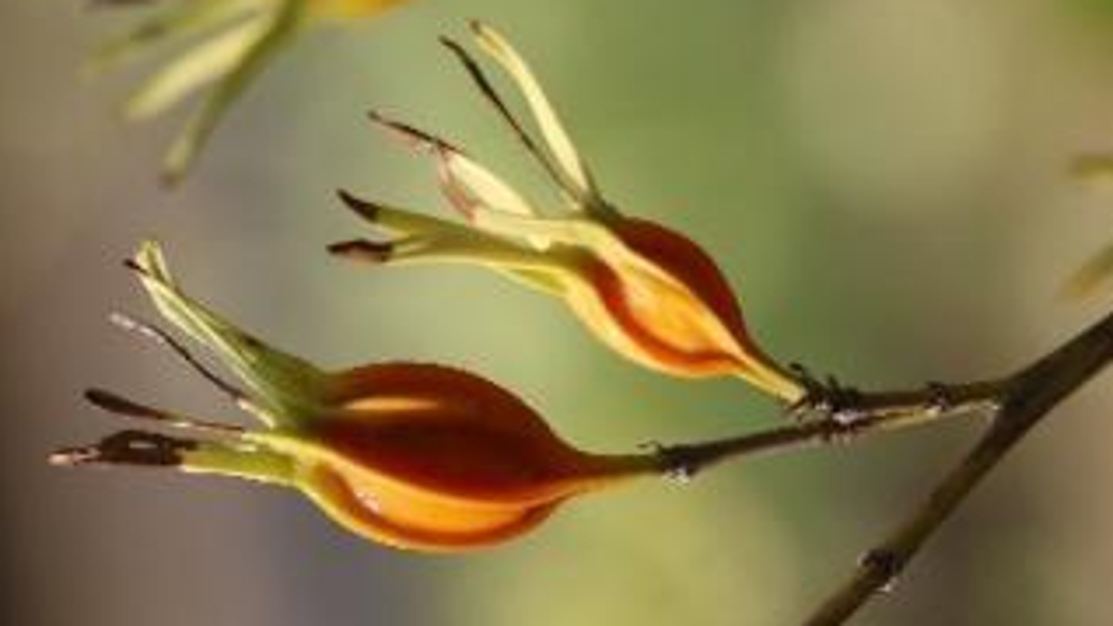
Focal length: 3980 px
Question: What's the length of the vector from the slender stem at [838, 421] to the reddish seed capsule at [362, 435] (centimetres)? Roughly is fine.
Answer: 3

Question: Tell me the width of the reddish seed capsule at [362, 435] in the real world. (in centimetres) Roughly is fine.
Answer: 1

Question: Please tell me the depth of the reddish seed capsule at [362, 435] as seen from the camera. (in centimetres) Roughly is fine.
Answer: 22

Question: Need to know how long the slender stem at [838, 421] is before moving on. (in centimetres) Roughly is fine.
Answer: 2

